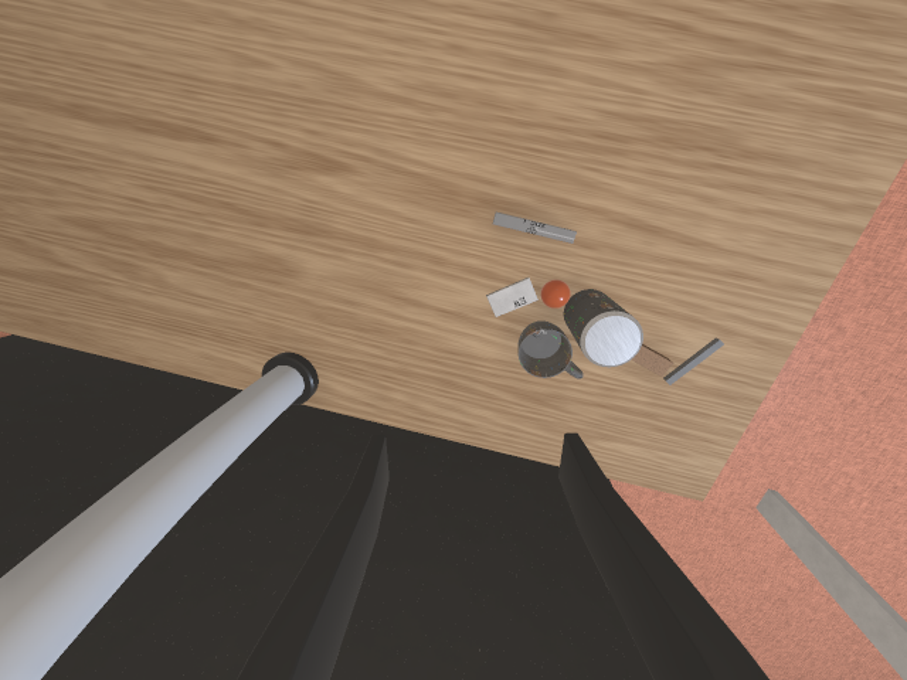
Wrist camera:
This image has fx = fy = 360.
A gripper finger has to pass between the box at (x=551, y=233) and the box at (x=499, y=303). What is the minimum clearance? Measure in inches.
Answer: about 2 in
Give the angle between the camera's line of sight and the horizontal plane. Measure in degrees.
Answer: about 69°
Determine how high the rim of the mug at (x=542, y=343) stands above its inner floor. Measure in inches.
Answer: about 2 in
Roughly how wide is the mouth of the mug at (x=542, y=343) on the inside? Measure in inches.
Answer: about 3 in
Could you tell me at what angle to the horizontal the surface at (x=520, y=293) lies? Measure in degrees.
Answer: about 0°
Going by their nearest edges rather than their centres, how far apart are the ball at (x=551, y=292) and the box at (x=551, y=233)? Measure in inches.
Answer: about 2 in
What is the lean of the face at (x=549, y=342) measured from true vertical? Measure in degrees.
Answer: about 90°
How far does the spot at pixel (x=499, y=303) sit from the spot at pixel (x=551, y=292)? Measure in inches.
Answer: about 3 in
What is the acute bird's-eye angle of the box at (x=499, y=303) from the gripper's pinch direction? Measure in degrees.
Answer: about 25°
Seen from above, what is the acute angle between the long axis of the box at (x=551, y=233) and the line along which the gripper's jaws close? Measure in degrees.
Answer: about 13°
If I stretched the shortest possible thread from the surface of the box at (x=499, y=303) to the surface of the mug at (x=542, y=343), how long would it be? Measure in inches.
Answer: about 1 in
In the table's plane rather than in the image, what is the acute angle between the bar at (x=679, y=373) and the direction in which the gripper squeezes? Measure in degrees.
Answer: about 49°
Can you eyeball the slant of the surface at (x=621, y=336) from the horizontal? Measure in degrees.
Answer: about 0°
